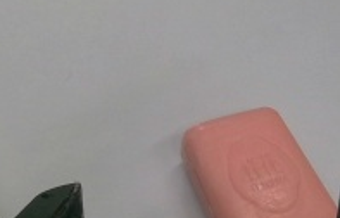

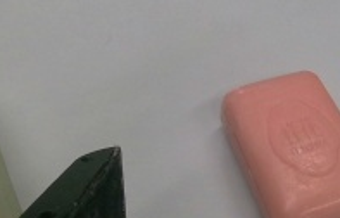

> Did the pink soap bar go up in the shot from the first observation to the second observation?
Yes.
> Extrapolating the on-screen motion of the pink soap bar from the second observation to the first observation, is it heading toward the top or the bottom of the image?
The bottom.
